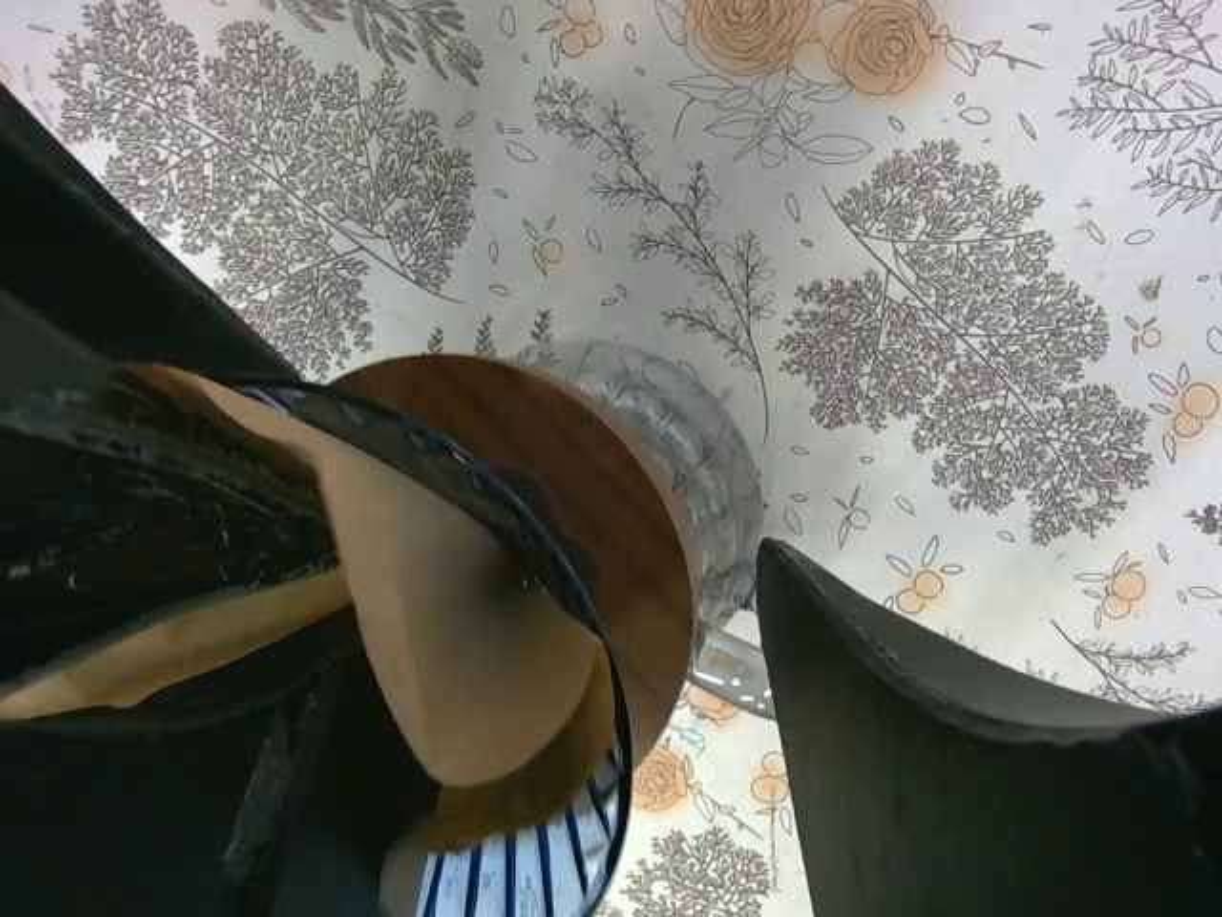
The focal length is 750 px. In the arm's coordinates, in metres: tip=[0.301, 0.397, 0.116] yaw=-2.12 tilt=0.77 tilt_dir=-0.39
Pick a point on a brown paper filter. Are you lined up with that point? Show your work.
Brown paper filter: at (455, 591)
Spot straight below the gripper: (609, 564)
Gap right in the image ≈ -0.010 m
Gap up in the image ≈ 0.010 m, ignoring height (the point only appears below the landing spot because of the viewpoint)
Image right, in the arm's axes = (cos(yaw), sin(yaw)) = (cos(-2.12), sin(-2.12)) = (-0.522, -0.853)
Image up, in the arm's axes = (-sin(yaw), cos(yaw)) = (0.853, -0.522)
Move = gap right * image right + gap up * image up = -0.010 * (-0.522, -0.853) + 0.010 * (0.853, -0.522) = (0.014, 0.003) m
New position = tip + move = (0.301, 0.397) + (0.014, 0.003) = (0.315, 0.400) m
Length of the move = sqrt(0.014^2 + 0.003^2) = 0.014 m
Lined up (within 0.02 m)? 0.014 < 0.02, so yes
